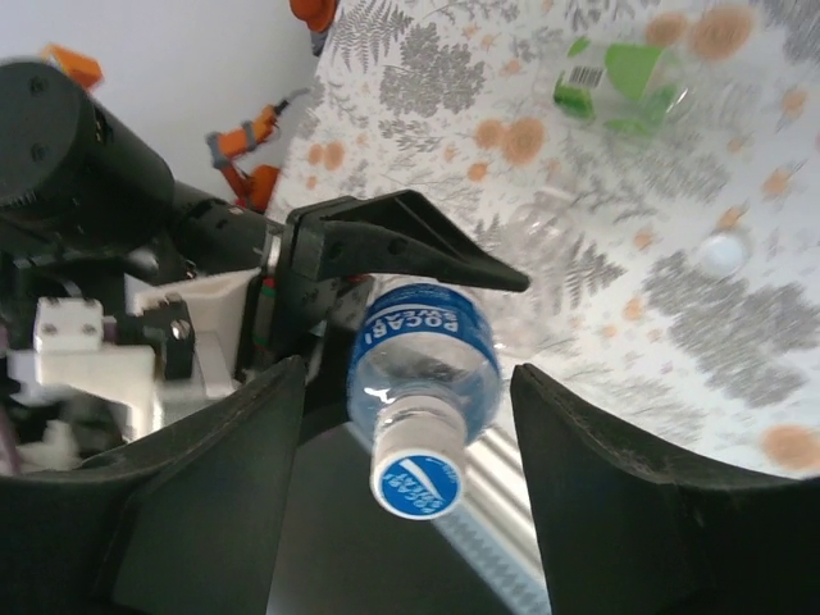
1. If the wrist camera were rolled a half turn about its viewing axis before the shot, which side of the loose whitish cap at (720,254) would the unlabelled bottle at (538,236) appear on, left or right?
right
2. A crop window is centered on the unlabelled bottle at (538,236). To re-center it on the loose whitish cap at (720,254), which way should it slide, left or right?
right
3. Were the photo printed and hung upside down on a wall, which of the unlabelled bottle at (538,236) or the green-labelled bottle at (615,83) would be seen nearer the ceiling?
the unlabelled bottle
